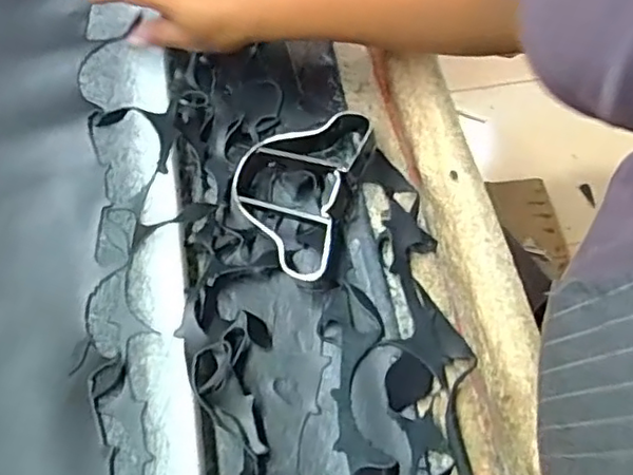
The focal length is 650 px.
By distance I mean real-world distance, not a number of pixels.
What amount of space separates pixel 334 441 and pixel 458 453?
0.082 m

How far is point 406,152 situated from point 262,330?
184 millimetres

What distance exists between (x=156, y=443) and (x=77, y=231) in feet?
0.545

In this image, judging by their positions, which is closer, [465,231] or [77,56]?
[465,231]

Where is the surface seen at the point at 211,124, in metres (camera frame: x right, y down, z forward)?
(-0.091, -0.098, 0.559)

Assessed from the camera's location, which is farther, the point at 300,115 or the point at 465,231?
the point at 300,115

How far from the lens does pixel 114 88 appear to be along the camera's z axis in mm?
540

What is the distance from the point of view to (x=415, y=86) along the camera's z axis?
52.4 cm

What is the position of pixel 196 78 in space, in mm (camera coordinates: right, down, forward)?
(-107, -142, 574)

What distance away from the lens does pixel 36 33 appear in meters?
0.554

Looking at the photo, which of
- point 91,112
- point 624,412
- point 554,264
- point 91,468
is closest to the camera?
point 624,412

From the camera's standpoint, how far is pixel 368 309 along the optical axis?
0.475 metres

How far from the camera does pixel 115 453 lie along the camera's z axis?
0.420 meters

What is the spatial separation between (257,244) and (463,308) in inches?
6.44

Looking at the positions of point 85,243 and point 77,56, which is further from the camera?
point 77,56

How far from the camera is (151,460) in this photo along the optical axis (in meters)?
0.420

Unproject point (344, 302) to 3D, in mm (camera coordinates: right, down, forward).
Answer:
(20, 46, 477)

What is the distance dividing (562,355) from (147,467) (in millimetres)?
267

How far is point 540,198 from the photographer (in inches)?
60.37

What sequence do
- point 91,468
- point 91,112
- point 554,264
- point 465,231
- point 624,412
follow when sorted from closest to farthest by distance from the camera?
point 624,412 < point 91,468 < point 465,231 < point 91,112 < point 554,264

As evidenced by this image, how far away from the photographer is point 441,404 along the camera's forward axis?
45.1 cm

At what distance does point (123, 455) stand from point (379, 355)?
18.0cm

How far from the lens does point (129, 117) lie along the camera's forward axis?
1.700 feet
